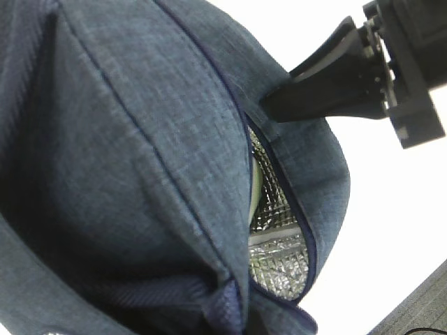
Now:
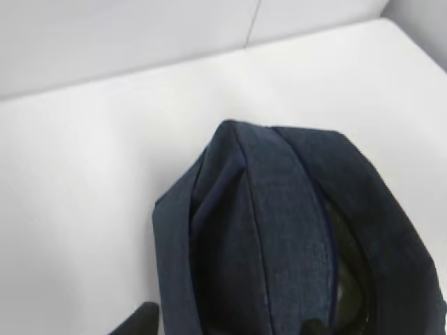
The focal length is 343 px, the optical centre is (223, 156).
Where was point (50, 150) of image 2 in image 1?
out of view
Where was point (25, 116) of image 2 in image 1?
out of view
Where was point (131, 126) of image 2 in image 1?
out of view
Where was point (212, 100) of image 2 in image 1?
out of view
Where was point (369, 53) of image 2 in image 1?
out of view
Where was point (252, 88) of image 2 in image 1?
out of view
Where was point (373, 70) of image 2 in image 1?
out of view
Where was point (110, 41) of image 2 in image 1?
out of view
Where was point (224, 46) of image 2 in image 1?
out of view
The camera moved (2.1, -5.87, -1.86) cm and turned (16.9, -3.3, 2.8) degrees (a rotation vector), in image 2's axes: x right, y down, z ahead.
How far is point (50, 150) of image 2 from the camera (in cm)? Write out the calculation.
In image 1: out of view, so can't triangulate
Estimated depth ≈ 40.4 cm
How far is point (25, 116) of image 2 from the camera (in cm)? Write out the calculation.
In image 1: out of view, so can't triangulate
Estimated depth ≈ 41.7 cm
